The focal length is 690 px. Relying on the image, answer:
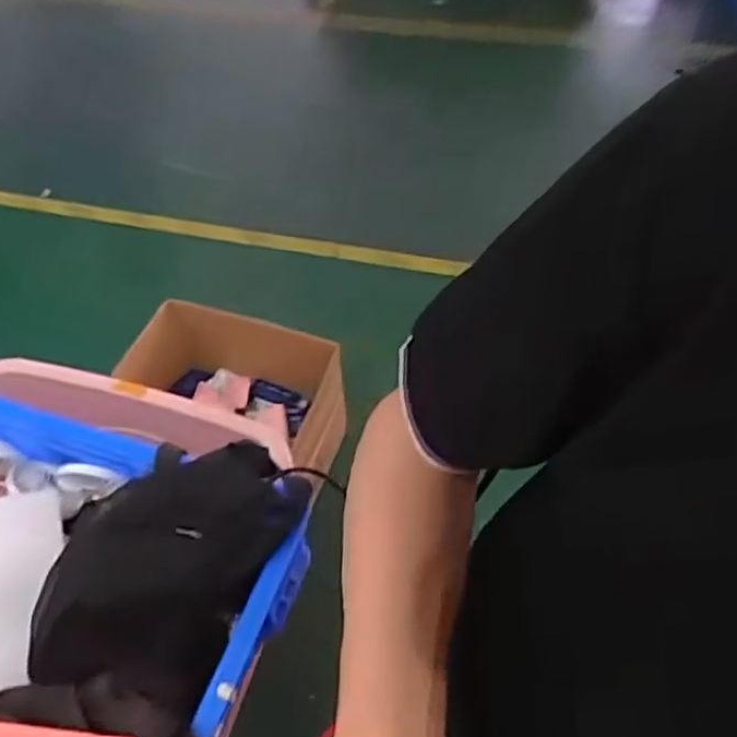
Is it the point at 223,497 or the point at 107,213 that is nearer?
the point at 223,497

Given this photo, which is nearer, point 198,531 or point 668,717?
point 668,717

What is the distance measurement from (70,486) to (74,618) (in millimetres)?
174

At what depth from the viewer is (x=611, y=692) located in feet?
1.506

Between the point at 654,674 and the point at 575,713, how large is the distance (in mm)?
56

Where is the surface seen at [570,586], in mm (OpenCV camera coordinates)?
(138, 151, 488)

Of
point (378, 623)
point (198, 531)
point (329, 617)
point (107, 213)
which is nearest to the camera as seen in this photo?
point (378, 623)

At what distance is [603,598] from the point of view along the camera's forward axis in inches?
18.98

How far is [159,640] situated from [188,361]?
0.639 metres

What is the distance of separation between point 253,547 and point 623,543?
322 mm

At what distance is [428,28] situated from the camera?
6.554 ft

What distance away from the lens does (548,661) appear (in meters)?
0.473

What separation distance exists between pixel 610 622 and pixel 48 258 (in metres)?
1.714

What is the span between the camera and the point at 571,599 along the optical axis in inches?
19.10

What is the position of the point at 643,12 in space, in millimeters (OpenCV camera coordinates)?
(824, -1071, 2136)

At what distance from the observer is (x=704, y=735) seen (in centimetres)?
43.7

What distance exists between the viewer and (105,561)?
1.985 ft

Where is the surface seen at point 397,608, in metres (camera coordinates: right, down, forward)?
(0.012, 0.105, 0.305)

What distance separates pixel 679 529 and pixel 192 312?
0.859m

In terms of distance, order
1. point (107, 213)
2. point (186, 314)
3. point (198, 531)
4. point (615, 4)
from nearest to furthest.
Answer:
1. point (198, 531)
2. point (186, 314)
3. point (107, 213)
4. point (615, 4)

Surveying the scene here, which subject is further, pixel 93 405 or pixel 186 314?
pixel 186 314

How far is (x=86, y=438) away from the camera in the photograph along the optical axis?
73.2 cm

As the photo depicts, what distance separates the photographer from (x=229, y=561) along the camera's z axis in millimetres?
629
